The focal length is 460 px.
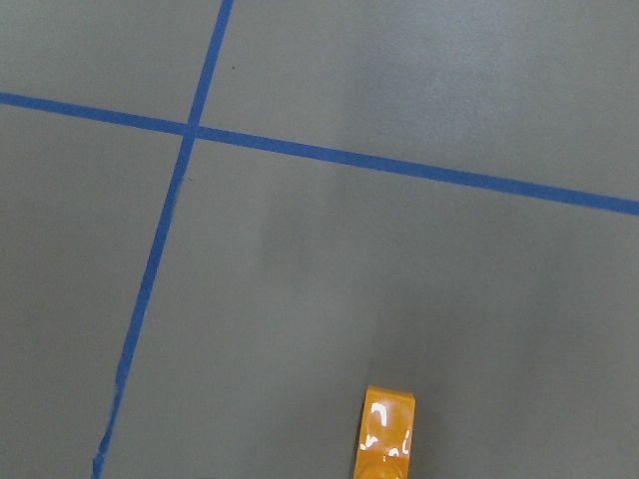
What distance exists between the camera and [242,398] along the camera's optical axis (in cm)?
32.9

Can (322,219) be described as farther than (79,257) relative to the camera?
No

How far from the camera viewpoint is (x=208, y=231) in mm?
351

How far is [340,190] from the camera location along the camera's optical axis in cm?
34.2

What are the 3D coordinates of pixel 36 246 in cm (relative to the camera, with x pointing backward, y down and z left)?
(-36.9, 0.7, 22.8)

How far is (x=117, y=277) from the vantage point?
355mm

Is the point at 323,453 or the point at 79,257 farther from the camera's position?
the point at 79,257

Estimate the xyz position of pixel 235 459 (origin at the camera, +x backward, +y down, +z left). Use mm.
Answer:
(-323, 155, 60)

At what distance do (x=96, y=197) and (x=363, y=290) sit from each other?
22.5cm

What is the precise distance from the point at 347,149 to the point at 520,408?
21.5 centimetres

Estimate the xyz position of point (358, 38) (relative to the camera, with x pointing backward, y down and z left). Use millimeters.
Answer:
(-358, -155, -30)

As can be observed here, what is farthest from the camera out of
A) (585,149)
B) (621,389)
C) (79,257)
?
(79,257)

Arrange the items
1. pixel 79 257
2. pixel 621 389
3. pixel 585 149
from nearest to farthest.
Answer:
1. pixel 621 389
2. pixel 585 149
3. pixel 79 257

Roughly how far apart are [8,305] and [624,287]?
0.453m

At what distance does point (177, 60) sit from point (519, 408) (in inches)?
14.36

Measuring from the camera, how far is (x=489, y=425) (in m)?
0.304

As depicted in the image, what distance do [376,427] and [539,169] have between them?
0.208 metres

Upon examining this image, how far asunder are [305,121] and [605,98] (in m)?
0.215

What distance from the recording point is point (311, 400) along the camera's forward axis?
32.2 cm

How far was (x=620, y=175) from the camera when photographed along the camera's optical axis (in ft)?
1.037

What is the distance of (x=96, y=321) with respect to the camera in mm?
352

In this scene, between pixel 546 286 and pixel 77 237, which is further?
pixel 77 237

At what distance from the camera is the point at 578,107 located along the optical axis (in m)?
0.327
